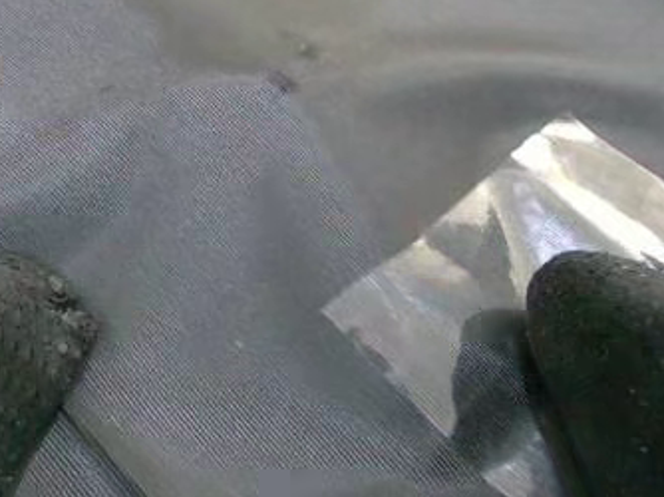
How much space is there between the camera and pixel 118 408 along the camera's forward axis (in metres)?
0.095

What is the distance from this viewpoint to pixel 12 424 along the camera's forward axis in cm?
7.7

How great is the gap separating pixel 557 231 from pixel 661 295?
1.47 inches

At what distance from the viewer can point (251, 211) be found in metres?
0.112

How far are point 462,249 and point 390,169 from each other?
0.016 m

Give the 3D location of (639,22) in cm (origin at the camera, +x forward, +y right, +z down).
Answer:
(16.0, 5.8, -4.3)

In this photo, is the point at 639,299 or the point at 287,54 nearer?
the point at 639,299

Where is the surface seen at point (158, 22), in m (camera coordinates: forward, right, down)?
(0.130, -0.029, -0.037)

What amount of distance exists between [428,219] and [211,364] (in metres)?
0.040

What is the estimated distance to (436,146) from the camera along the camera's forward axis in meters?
0.128

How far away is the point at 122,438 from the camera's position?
0.307 feet

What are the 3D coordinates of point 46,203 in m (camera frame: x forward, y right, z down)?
(0.107, -0.039, -0.006)

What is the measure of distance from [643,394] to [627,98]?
0.073 m

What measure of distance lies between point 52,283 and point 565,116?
0.088 meters

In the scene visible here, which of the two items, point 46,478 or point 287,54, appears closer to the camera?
point 46,478

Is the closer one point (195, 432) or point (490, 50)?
point (195, 432)

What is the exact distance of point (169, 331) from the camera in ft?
0.334

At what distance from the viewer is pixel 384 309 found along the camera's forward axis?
0.110 metres

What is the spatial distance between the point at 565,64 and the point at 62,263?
91mm

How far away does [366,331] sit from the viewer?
0.108m

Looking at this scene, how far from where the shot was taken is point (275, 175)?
116mm
